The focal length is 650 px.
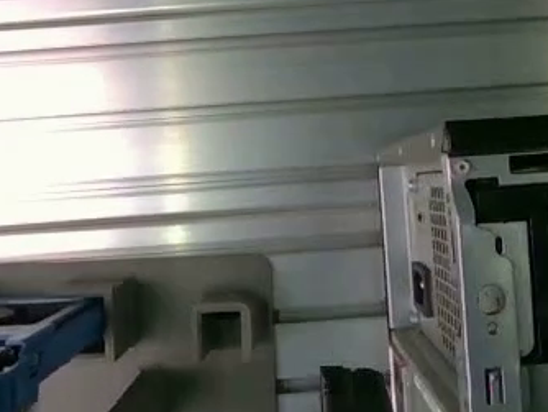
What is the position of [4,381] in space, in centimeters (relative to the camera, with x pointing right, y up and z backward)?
(-9.0, -5.8, -22.6)

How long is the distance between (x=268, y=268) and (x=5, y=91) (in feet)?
0.602

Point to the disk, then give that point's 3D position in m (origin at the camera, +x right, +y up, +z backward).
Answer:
(30, 370), at (-0.089, -0.060, -0.248)

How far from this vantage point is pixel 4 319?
312 mm

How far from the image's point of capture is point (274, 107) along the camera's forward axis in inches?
14.78

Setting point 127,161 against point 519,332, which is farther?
point 127,161

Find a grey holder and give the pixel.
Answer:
(194,355)

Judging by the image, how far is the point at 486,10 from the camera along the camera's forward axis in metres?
0.369

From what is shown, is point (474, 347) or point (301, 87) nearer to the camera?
point (474, 347)

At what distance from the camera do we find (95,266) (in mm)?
377

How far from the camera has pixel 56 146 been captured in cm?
37.9

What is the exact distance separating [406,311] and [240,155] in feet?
0.419

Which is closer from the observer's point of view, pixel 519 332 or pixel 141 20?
pixel 519 332

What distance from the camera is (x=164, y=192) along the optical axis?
14.89 inches

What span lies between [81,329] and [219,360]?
9.3cm

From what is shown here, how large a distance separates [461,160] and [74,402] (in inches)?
10.60

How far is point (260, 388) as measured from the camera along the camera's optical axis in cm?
37.5

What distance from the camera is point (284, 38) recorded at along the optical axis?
14.72 inches

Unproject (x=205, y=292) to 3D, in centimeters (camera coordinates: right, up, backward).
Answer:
(-3.8, -4.8, -37.4)
